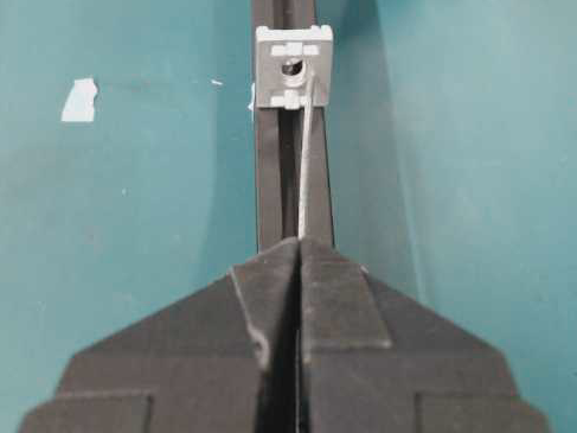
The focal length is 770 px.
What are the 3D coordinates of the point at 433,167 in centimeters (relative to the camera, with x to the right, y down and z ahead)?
(4.8, -1.6, 25.3)

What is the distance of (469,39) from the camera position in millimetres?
283

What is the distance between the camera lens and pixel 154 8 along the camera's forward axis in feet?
0.945

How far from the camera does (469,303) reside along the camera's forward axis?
8.95 inches

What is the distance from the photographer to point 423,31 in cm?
28.5

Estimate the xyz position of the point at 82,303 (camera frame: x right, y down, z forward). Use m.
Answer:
(-0.060, 0.025, 0.226)

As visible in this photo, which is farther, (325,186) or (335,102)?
(335,102)

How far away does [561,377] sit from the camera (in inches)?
8.49

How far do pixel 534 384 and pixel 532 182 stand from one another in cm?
7.0

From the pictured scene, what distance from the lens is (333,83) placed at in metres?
0.271

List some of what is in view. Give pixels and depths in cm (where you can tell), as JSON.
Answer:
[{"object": "metal fitting", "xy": [294, 65], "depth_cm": 20.5}, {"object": "wire", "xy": [306, 167]}]

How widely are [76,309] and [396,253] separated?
9.6 centimetres

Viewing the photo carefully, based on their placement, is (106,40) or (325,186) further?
(106,40)

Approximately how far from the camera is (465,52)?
279mm

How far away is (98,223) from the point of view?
24.0 centimetres

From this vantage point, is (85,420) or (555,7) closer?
(85,420)

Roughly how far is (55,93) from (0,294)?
7.6cm

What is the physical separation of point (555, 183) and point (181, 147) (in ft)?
0.404
